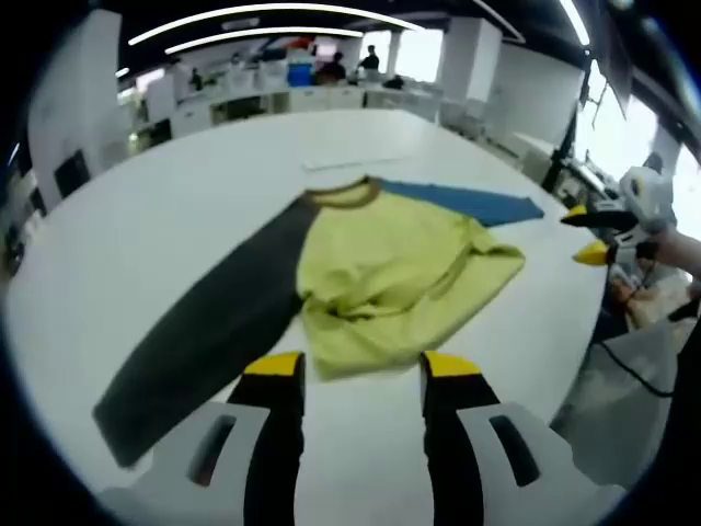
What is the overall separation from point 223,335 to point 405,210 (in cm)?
31.4

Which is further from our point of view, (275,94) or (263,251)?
(275,94)

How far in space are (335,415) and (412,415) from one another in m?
0.066

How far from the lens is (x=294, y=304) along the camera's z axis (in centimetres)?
23.0

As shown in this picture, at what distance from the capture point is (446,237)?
12.95 inches

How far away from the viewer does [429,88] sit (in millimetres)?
2339

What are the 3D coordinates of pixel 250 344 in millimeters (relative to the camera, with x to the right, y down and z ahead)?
(-103, 82, 191)

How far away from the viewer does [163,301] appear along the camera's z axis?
0.663 feet

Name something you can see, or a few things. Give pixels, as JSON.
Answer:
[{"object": "large white table", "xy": [153, 208]}]

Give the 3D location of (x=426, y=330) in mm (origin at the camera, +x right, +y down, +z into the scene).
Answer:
(64, 71, 211)

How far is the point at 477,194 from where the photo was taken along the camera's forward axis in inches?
18.17

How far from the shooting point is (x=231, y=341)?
18.9 cm

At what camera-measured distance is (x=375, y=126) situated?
29.52 inches

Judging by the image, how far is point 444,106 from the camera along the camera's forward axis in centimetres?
271.6

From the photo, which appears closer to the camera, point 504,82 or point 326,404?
point 326,404

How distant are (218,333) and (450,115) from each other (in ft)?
12.202

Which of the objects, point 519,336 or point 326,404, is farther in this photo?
point 519,336

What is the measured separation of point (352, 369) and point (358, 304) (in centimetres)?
6.3
